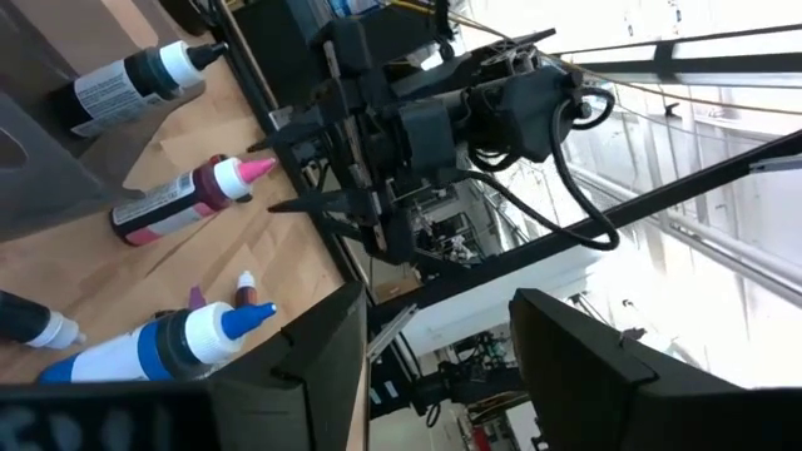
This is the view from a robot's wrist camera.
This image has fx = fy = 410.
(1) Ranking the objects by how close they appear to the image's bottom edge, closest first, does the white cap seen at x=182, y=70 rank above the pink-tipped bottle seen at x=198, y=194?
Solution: no
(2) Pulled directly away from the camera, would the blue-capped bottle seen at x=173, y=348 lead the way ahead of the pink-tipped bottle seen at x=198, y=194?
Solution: no
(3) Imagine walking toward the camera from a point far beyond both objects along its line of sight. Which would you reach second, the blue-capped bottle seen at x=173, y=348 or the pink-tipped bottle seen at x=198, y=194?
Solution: the blue-capped bottle
